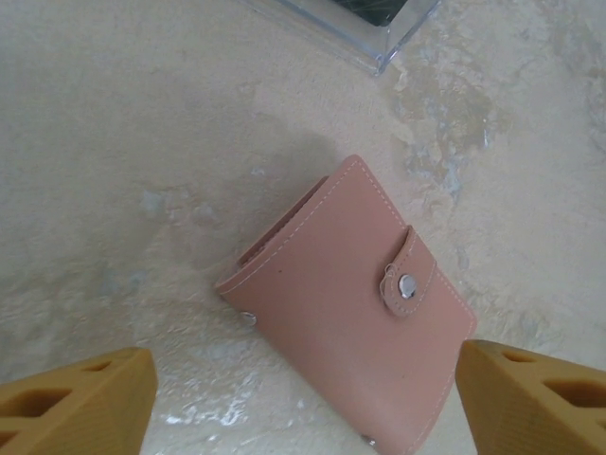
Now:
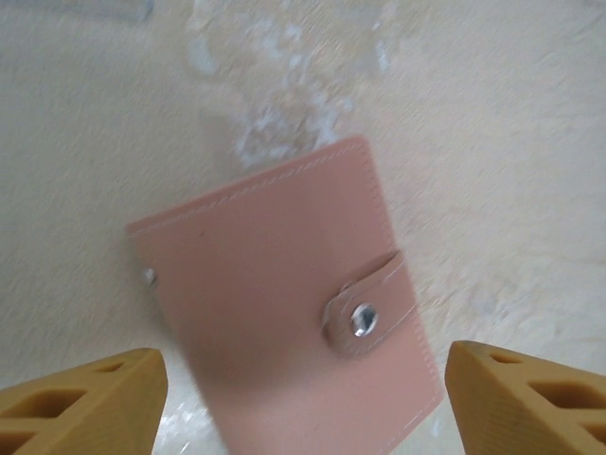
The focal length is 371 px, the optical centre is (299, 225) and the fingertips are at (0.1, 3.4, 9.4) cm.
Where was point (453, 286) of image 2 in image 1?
[510, 305]
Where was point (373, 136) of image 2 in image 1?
[475, 185]
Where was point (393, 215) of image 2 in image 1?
[479, 239]
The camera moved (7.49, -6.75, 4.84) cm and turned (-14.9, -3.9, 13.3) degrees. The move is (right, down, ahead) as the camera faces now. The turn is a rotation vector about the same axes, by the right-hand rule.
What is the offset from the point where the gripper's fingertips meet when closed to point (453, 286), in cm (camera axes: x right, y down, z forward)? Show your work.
Match in image 1: (510, 305)
Lens distortion: small
With the camera's turn undone = (510, 305) rotated by (14.9, 3.9, -13.3) degrees = (546, 154)
Shift in y = 154 - 286 = -132 px
Pixels from centre = 154 - 225 = -71 px
Depth = (focal length * move down - pixels from centre * move ahead) / shift = (371 * (-6.75) - (-71) * 4.84) / (-132) = (-2504.25 - (-343.64)) / (-132) = -2160.61 / (-132) = 16.4 cm
Right of the camera = (x - centre x) * depth / focal length = (453 - 299) * 16.4 / 371 = 6.8 cm
Down from the camera = (y - centre y) * depth / focal length = (286 - 225) * 16.4 / 371 = 2.7 cm
From the fingertips = (right, down, depth) - fingertips = (6.8, 2.7, 16.4) - (0.1, 3.4, 9.4) = (6.7, -0.7, 7.0) cm
Is that point where the fingertips would close? no
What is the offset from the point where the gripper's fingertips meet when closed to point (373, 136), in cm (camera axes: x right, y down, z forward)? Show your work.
Match in image 1: (475, 185)
Lens distortion: small
With the camera's turn undone = (475, 185) rotated by (14.9, 3.9, -13.3) degrees = (495, 31)
Shift in x = 495 - 373 = 122 px
Pixels from centre = 495 - 299 = 196 px
Depth = (focal length * move right - pixels from centre * move ahead) / shift = (371 * 7.49 - 196 * 4.84) / 122 = (2778.79 - 948.64) / 122 = 1830.15 / 122 = 15.0 cm
Right of the camera = (x - centre x) * depth / focal length = (373 - 299) * 15.0 / 371 = 3.0 cm
Down from the camera = (y - centre y) * depth / focal length = (136 - 225) * 15.0 / 371 = -3.6 cm
From the fingertips = (right, down, depth) - fingertips = (3.0, -3.6, 15.0) - (0.1, 3.4, 9.4) = (2.9, -7.0, 5.6) cm
Is that point where the fingertips would close? no
